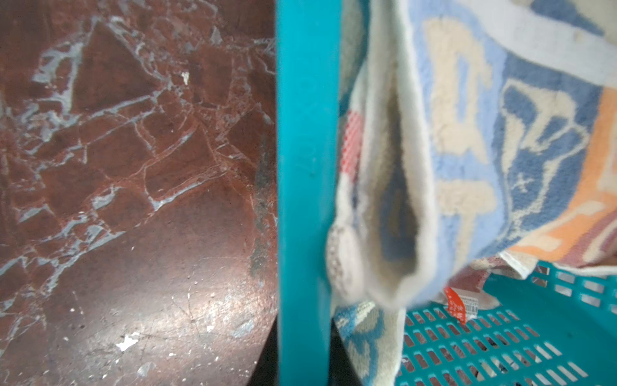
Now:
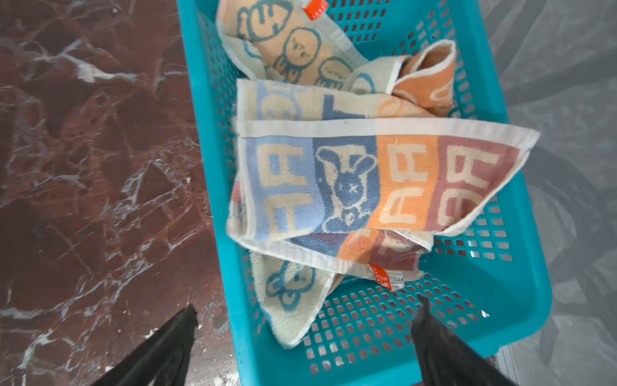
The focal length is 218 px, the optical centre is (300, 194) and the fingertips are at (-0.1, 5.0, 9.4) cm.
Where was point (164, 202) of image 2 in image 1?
[136, 116]
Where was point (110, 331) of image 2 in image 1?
[48, 339]
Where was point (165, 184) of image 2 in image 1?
[138, 79]
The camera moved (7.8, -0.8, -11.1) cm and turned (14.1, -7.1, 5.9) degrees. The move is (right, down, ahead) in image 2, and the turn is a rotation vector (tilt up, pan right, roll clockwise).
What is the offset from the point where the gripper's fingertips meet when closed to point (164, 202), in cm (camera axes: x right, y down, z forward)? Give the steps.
Same point in image 1: (136, 116)
Lens distortion: small
Corrected for the turn = (136, 116) rotated by (-14.1, 7.1, -5.9) degrees = (177, 190)
Parallax in x = 177 - 164 = 13 px
Pixels from centre = 177 - 300 = -123 px
Depth = (focal length * move right - pixels from centre * move ahead) / parallax = (218 * 7.8 - (-123) * (-11.1)) / 13 = (1700.4 - 1365.3) / 13 = 335.1 / 13 = 25.8 cm
Right of the camera = (x - centre x) * depth / focal length = (164 - 300) * 25.8 / 218 = -16.1 cm
Down from the camera = (y - centre y) * depth / focal length = (202 - 194) * 25.8 / 218 = 0.9 cm
Offset = (right, down, depth) - fingertips = (-16.1, 0.9, 25.8) - (-0.1, 5.0, 9.4) = (-16.0, -4.1, 16.4) cm
Between the fingers? no
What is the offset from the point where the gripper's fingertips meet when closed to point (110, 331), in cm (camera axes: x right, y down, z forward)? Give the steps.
Same point in image 1: (48, 339)
Lens distortion: small
Corrected for the turn = (48, 339) rotated by (-14.1, 7.1, -5.9) degrees = (76, 433)
Parallax in y = 433 - 331 = 102 px
Pixels from centre = 433 - 194 = 239 px
Depth = (focal length * move down - pixels from centre * move ahead) / parallax = (218 * (-0.8) - 239 * (-11.1)) / 102 = (-174.4 - (-2652.9)) / 102 = 2478.5 / 102 = 24.3 cm
Right of the camera ≈ -21.3 cm
Down from the camera ≈ 14.4 cm
Offset = (right, down, depth) - fingertips = (-21.3, 14.4, 24.3) - (-0.1, 5.0, 9.4) = (-21.2, 9.4, 14.9) cm
Between the fingers? no
